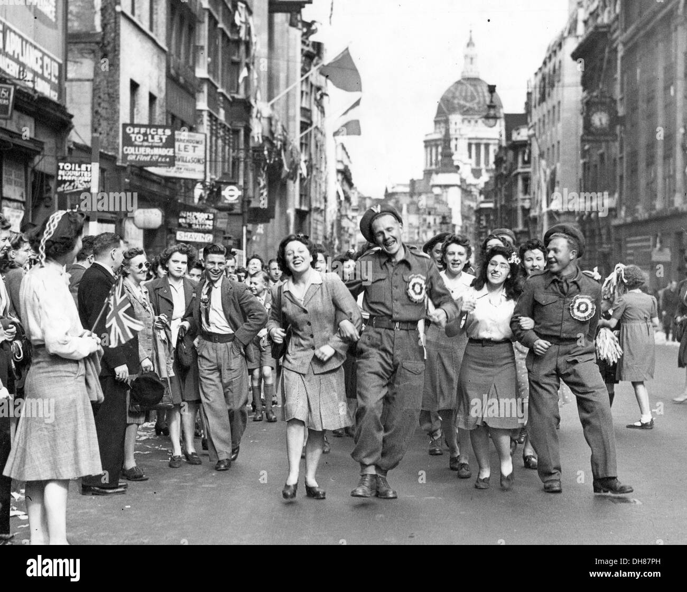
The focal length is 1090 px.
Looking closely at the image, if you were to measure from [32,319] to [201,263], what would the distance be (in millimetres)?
8011

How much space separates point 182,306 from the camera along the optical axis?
9.96 meters

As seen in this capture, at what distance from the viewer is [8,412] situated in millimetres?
6398

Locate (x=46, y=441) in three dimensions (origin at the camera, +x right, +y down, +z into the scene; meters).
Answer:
(-1.61, 0.78, 5.90)

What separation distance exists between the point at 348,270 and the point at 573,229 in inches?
93.7

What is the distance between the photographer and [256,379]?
1348 cm

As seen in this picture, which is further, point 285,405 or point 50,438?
point 285,405

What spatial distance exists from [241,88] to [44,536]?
39.2m

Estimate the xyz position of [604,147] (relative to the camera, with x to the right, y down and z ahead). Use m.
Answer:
(13.39, -7.62, 55.91)

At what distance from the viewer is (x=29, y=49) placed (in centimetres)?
1925

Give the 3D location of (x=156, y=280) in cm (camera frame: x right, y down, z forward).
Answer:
(-173, -14, 1009)

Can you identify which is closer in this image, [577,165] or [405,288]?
[405,288]

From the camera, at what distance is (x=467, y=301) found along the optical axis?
321 inches

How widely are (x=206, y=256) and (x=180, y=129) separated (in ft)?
74.7

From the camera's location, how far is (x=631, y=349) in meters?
11.9

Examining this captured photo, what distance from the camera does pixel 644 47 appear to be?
1842 inches

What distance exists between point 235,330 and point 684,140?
34197 millimetres

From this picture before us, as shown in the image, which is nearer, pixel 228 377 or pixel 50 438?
pixel 50 438

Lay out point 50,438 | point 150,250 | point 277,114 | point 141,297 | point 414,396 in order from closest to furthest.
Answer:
1. point 50,438
2. point 414,396
3. point 141,297
4. point 150,250
5. point 277,114

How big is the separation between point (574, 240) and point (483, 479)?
1922 millimetres

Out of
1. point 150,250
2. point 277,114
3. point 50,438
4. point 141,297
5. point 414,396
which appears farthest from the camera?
point 277,114

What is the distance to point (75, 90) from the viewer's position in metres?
24.8

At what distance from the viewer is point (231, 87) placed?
43156 millimetres
